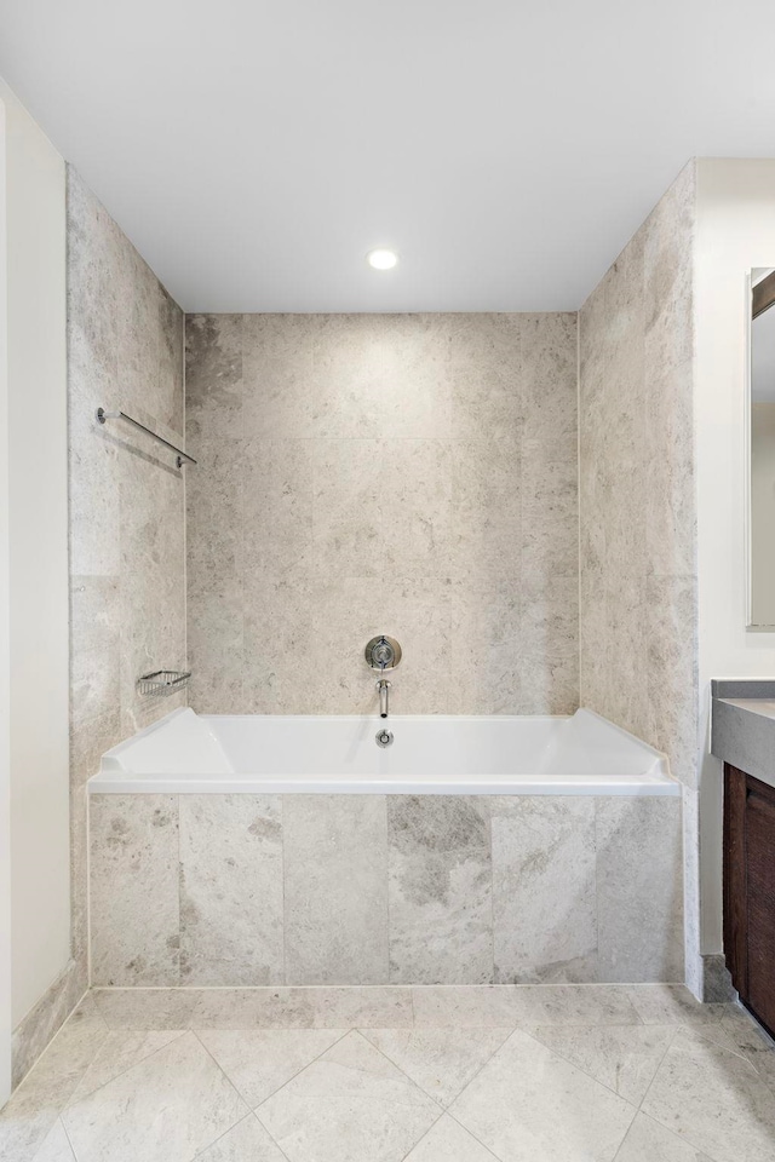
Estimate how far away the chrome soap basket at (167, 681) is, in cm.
253.3
